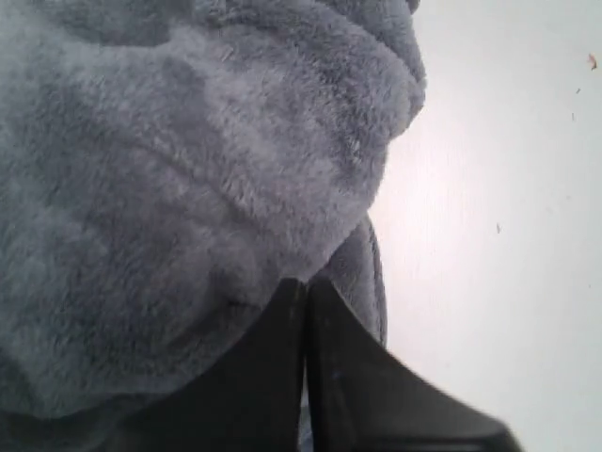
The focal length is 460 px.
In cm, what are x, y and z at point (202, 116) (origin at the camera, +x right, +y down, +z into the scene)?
(-3.5, -3.2, 16.5)

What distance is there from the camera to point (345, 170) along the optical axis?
0.602 ft

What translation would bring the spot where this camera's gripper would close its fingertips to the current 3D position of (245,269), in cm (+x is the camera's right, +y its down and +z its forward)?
(-2.3, -0.9, 6.0)

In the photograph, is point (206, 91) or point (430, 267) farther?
point (430, 267)

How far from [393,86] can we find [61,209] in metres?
0.128

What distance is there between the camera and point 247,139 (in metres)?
0.169

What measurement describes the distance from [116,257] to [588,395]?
24.8 centimetres

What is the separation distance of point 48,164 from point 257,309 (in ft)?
0.300

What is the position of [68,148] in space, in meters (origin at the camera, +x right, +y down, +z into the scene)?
(-0.077, -0.019, 0.156)

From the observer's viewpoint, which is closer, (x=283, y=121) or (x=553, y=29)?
(x=283, y=121)

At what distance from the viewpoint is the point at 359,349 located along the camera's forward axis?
0.081m

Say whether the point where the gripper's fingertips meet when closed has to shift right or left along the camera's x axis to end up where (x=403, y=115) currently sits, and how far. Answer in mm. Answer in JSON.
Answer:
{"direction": "right", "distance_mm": 40}

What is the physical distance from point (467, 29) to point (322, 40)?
0.365 ft

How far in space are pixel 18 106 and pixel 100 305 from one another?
0.073m

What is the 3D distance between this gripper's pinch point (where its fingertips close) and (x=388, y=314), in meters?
0.139

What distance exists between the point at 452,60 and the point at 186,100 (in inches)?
6.23

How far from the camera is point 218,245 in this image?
0.557ft

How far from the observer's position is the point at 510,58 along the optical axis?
0.835ft

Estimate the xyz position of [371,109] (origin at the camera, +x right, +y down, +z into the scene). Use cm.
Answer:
(2.7, -3.7, 17.6)

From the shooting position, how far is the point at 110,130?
156 mm

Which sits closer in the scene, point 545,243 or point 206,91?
point 206,91

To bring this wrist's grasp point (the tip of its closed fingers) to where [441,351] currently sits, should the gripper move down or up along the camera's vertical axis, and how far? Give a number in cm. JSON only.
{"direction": "down", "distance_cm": 4.3}

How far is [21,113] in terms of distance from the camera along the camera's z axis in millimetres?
158

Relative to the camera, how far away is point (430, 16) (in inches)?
10.05

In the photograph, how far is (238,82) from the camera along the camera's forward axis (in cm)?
17.8
